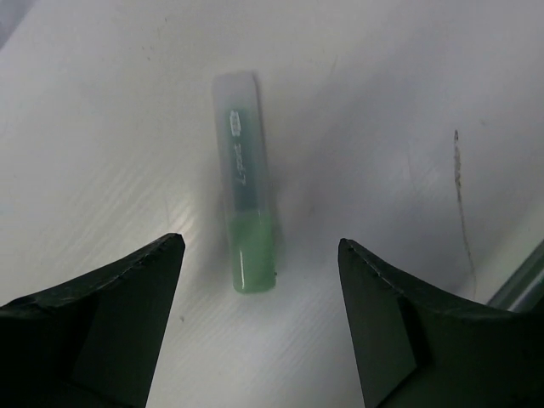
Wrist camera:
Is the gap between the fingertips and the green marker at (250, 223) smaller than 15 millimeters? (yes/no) no
